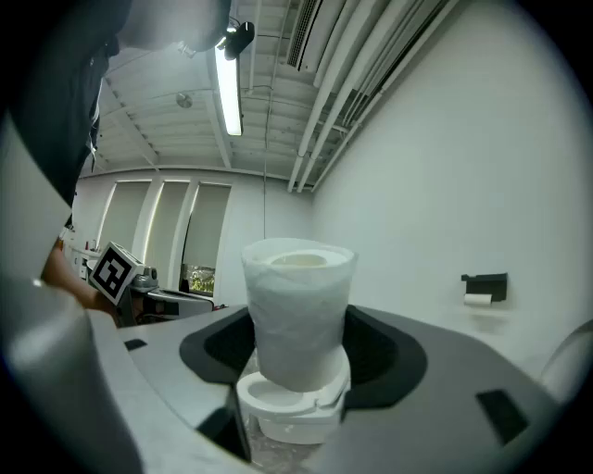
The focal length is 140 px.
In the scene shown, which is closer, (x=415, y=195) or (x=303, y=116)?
(x=415, y=195)

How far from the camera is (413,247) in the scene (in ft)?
2.041

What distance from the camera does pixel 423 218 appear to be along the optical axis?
0.575m

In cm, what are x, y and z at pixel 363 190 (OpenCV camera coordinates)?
(56.6, -40.6, 112.3)

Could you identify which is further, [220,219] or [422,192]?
[220,219]

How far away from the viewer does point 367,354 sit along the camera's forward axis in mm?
69

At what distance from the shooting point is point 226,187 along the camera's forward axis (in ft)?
7.698

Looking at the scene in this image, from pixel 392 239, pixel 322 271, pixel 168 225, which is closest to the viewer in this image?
pixel 322 271

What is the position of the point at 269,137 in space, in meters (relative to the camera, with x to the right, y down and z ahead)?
(-0.424, -1.432, 1.749)

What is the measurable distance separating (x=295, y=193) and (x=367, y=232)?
1780mm

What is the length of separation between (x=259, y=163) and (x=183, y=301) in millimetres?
2618

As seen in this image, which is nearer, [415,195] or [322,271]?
[322,271]

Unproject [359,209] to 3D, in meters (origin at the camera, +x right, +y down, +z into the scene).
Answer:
(0.539, -0.239, 1.162)

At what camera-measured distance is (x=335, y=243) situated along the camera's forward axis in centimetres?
153.6

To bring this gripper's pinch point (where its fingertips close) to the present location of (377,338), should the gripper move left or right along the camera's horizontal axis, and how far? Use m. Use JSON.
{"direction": "right", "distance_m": 0.052}

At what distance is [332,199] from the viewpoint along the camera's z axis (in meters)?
1.752

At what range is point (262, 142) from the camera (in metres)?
1.831

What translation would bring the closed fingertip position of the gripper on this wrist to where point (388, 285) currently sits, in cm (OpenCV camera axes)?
(56.1, 24.8, 64.5)

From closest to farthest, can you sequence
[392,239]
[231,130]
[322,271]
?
[322,271] < [392,239] < [231,130]

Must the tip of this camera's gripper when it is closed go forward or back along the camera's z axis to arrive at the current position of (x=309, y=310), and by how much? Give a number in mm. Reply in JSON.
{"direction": "back", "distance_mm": 28}

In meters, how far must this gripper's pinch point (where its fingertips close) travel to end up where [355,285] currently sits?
1.139

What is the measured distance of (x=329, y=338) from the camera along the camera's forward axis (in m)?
0.088

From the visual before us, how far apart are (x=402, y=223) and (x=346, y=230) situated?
0.651m

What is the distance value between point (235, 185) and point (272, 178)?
0.701 metres

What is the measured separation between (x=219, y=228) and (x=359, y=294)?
2249 mm

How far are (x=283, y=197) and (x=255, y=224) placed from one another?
0.709 metres

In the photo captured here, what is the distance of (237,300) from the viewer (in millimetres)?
1972
